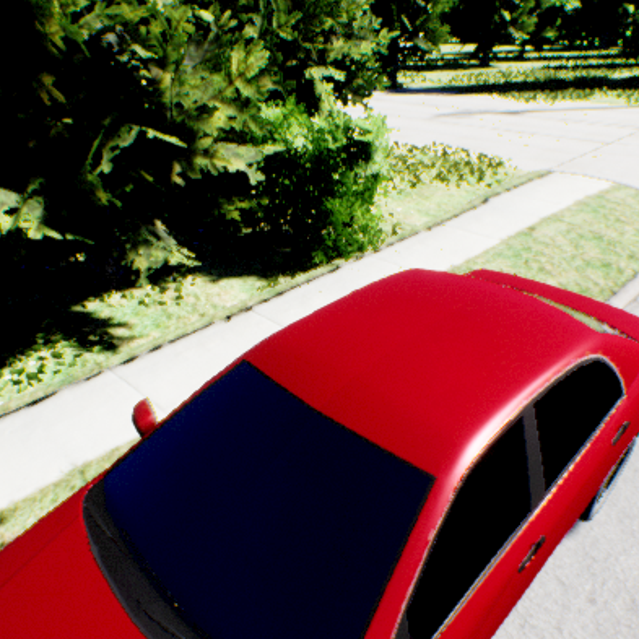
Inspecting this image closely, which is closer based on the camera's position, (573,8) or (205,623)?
(205,623)

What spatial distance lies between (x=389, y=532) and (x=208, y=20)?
6373 millimetres

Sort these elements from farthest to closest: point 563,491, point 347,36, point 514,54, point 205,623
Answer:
point 514,54 → point 347,36 → point 563,491 → point 205,623

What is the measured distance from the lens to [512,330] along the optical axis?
2805mm

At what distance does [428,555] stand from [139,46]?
5148mm

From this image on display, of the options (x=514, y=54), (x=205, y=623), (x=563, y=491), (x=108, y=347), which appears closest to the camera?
(x=205, y=623)

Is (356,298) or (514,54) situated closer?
(356,298)

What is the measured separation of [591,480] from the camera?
277cm

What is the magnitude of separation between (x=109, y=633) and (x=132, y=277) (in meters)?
5.80

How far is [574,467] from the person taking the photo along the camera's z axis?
264cm

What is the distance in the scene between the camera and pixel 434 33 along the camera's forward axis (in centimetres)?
2406

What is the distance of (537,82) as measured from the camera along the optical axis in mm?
25439

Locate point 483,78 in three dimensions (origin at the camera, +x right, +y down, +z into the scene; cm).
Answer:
(806, -1156, 2707)

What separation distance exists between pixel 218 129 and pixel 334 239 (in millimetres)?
2297

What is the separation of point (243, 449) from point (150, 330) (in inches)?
166

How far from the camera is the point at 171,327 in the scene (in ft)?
20.6

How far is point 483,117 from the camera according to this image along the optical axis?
17.8m

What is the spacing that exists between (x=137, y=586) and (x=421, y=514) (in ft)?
4.03

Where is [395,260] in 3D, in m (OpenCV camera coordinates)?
(1.09, -0.79, 7.57)

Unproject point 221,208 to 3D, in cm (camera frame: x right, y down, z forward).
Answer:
(-127, -140, 705)

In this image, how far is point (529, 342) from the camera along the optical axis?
2.72 meters

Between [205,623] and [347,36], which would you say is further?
[347,36]

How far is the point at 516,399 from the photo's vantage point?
7.70 ft
